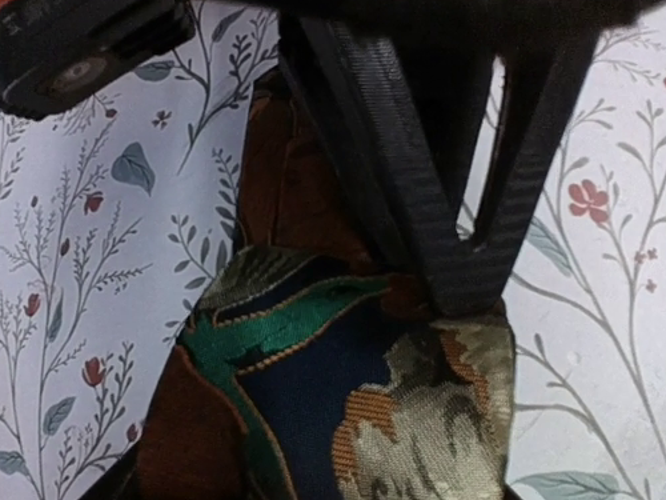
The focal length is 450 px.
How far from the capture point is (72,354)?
159 millimetres

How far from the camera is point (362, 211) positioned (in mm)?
126

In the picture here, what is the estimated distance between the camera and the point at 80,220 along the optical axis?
183 millimetres

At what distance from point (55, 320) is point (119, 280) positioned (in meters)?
0.04

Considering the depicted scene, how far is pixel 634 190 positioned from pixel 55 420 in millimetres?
230

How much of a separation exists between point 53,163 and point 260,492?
212 mm

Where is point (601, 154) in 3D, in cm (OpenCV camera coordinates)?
(9.3, -3.2, 13.6)

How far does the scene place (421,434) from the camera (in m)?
0.07

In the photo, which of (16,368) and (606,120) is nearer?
(606,120)

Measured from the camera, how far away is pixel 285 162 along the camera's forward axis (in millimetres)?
151

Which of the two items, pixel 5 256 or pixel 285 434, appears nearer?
pixel 285 434

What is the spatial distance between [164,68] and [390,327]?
18.9 cm

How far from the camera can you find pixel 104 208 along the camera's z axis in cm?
18.2

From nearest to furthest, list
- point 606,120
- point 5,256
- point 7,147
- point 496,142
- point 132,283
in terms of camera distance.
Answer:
point 496,142, point 606,120, point 132,283, point 5,256, point 7,147

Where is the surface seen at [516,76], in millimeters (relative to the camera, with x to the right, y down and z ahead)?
(39, -35, 85)

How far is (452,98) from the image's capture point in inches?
3.98

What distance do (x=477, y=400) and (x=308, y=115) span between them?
0.292ft

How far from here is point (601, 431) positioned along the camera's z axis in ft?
0.35

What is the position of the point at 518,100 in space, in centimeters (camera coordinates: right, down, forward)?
(3.8, -3.0, 8.4)

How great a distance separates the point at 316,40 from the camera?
3.13 inches

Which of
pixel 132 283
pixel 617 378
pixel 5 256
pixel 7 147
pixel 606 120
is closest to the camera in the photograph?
pixel 617 378

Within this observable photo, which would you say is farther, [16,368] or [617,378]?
[16,368]

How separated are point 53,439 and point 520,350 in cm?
17.3
